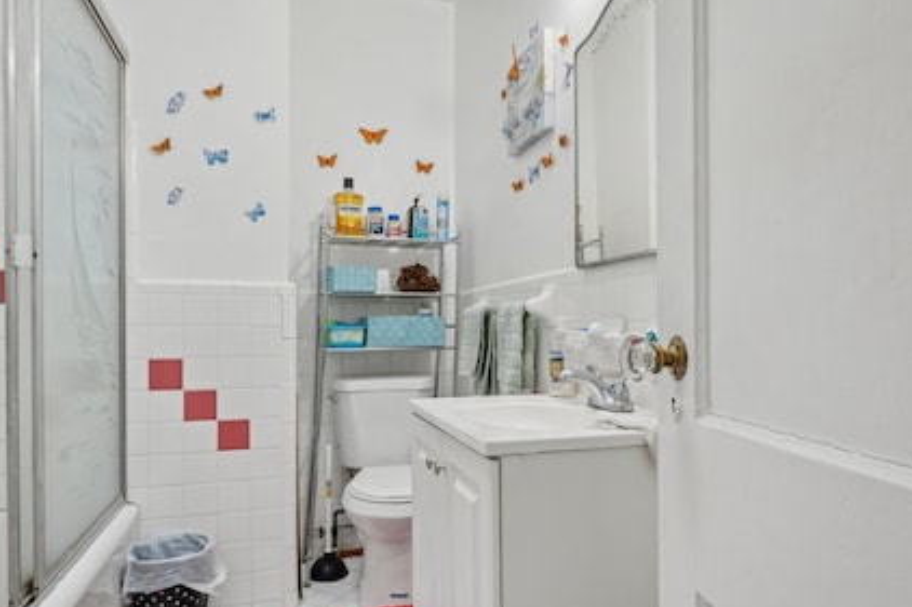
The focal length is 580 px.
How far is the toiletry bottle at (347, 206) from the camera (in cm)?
239.6
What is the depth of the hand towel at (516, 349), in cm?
177.0
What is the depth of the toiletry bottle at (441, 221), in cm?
250.2
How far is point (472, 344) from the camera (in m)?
2.05
